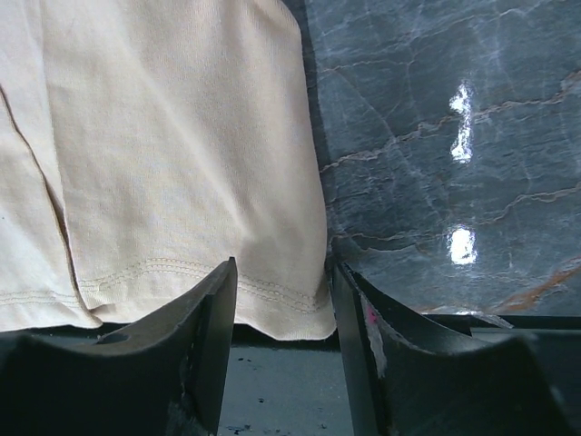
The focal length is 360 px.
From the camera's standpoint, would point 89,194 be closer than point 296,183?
No

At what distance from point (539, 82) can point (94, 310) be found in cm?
21.8

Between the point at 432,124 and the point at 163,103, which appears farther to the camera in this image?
the point at 163,103

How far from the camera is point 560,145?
111 millimetres

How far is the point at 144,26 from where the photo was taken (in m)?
0.134

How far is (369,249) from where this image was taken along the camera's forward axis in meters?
0.144

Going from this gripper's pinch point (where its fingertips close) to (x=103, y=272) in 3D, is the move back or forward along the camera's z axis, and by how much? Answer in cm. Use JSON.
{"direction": "forward", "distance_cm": 1.9}

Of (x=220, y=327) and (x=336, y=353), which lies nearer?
(x=220, y=327)

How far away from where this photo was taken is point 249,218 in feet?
0.495

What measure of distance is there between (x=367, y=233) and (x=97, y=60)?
0.432 feet

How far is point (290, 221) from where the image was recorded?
0.142 meters

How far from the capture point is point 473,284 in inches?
5.41

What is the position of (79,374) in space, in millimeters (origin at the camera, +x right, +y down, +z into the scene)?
(-26, 19, 43)

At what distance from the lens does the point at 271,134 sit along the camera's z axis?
136 mm

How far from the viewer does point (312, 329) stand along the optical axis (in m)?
0.143

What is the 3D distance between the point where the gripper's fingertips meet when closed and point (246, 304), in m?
0.023

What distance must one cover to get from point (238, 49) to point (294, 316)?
104 mm

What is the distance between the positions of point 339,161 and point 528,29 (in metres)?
0.069

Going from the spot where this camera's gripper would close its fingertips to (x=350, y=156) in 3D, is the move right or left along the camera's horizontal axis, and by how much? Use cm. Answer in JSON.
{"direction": "right", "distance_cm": 2.5}

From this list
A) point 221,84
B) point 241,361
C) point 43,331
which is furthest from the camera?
point 43,331

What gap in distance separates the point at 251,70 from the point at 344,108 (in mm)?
37

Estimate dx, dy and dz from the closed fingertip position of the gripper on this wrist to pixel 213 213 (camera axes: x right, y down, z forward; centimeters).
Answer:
(-3.2, -2.3, 1.0)

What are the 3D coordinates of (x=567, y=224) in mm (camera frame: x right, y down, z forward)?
(95, 2, 119)

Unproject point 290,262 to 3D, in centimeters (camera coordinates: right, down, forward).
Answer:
(0.1, 1.8, 14.3)

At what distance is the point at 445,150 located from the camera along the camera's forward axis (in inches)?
4.77

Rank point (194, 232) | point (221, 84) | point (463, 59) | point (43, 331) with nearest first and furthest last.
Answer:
1. point (463, 59)
2. point (221, 84)
3. point (194, 232)
4. point (43, 331)

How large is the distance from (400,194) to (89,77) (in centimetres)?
13.8
